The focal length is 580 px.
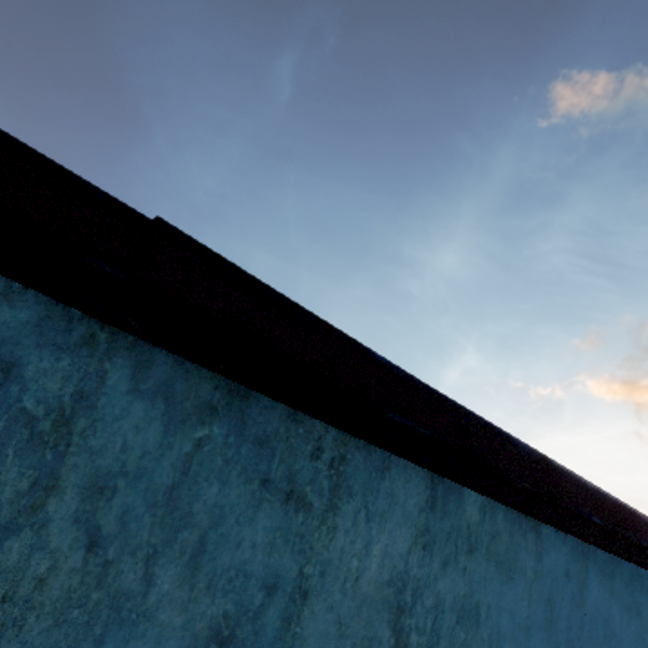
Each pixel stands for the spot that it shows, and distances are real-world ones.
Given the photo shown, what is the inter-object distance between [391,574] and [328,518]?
349 mm

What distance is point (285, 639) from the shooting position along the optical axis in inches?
63.7

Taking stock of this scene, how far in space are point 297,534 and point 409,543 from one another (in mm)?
495

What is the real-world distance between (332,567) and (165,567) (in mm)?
541

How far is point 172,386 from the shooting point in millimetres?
1535

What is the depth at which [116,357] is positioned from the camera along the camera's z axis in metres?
1.46

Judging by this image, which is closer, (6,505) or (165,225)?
(6,505)

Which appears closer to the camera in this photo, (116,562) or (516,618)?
(116,562)

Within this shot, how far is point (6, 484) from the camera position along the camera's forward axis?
127 cm

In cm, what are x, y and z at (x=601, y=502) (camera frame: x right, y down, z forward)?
(140, 90, 274)

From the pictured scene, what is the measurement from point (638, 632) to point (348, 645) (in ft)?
7.14

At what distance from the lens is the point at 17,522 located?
1.27 meters

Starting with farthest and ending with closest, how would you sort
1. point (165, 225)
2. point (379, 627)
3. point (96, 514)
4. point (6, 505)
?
point (379, 627) > point (165, 225) > point (96, 514) > point (6, 505)

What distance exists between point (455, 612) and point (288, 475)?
93 cm

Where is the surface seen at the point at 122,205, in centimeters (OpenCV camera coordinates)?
(-47, -27, 144)

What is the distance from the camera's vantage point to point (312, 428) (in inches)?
70.7

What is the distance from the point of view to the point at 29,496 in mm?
1294

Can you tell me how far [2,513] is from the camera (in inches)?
49.5

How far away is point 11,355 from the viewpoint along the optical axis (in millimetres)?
1320

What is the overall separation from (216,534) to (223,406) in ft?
1.11

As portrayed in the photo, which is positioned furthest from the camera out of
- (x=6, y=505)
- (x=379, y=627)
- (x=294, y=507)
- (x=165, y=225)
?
(x=379, y=627)

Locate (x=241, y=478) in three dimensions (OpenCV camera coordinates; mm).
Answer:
(-221, 436, 1616)

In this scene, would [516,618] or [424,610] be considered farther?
[516,618]
